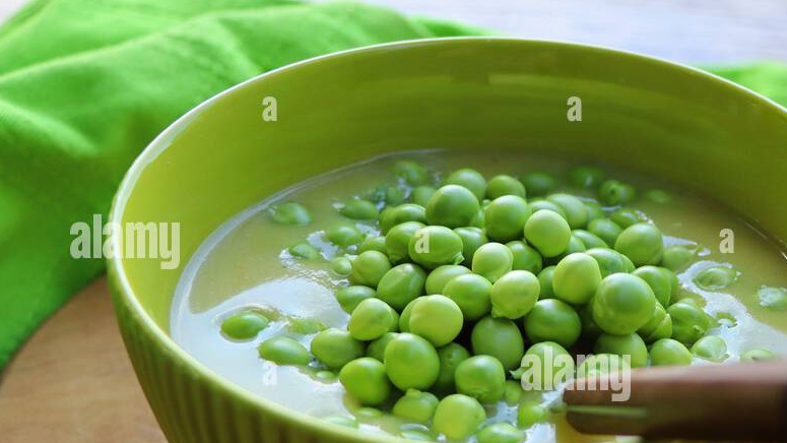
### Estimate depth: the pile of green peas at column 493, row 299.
approx. 15.2 in

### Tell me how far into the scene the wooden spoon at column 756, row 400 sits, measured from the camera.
approx. 12.2 in

